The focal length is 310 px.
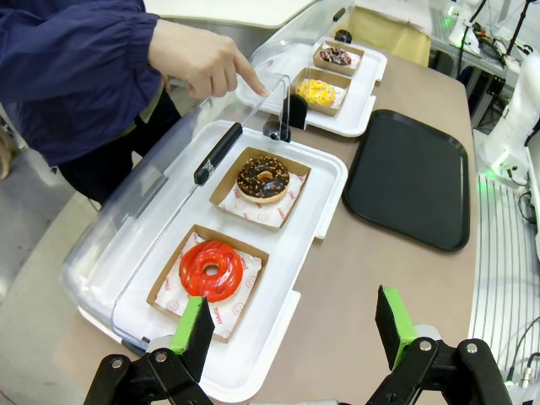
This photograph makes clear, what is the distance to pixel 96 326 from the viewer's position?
0.392 m

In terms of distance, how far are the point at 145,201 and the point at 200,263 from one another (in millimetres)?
167

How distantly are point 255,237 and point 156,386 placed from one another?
16.12 inches

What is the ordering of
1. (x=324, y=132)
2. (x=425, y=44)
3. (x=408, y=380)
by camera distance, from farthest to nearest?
(x=425, y=44) > (x=324, y=132) > (x=408, y=380)

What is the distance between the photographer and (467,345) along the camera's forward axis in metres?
0.083

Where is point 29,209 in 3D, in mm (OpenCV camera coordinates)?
(-1544, 17, 1542)

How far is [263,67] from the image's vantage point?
566 mm

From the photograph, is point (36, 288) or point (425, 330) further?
point (36, 288)

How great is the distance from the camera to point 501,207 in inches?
25.96

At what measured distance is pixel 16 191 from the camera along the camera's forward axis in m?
1.614

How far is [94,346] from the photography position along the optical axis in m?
0.384

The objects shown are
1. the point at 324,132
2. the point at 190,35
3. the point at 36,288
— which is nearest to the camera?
the point at 190,35

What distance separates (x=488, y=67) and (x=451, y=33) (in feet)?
0.858

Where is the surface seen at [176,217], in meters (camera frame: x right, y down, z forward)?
(-0.160, 0.018, 0.510)

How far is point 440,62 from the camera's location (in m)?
1.422

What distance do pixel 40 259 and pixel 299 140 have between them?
160.4 cm

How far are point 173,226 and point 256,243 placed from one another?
0.472 ft

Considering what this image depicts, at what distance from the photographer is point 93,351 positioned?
38.0cm

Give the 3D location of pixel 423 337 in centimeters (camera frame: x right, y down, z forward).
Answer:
(5.3, 4.5, 9.0)

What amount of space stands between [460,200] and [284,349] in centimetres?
46.1

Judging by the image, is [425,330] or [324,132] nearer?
[425,330]

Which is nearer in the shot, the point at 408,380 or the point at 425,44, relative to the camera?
the point at 408,380

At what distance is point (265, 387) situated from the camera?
0.374 m
